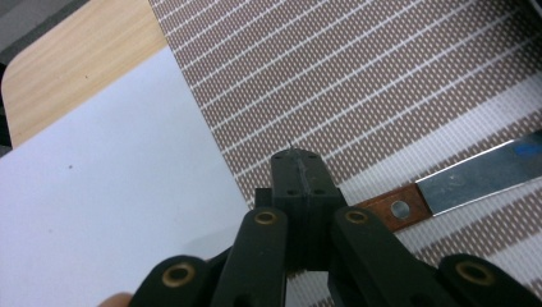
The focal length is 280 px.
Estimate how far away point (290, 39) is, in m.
0.133
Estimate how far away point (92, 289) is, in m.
0.131
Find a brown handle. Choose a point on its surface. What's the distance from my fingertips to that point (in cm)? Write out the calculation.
Where the fingertips would meet: at (294, 172), depth: about 11.4 cm
Brown handle: at (402, 201), depth: about 10.4 cm
Forward = object depth - fingertip depth = 10.4 - 11.4 = -1.0 cm
Right of the fingertips: about 4.0 cm
Down from the fingertips: about 1.1 cm
Straight-line distance = sqrt(forward^2 + right^2 + down^2) = sqrt((-1.0)^2 + 4.0^2 + 1.1^2) = 4.3 cm
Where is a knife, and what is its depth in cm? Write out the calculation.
Location: (506, 165)
Edges: (448, 168), (463, 205)
Size in the image = sqrt((463 - 448)^2 + (205 - 168)^2) = 40 px
Physical size: about 1.4 cm
Depth = focal length * physical size / size in the image = 280 * 1.4 / 40 = 9.8 cm
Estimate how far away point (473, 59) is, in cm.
10.9
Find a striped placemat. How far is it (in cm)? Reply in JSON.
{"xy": [394, 85], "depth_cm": 11.5}
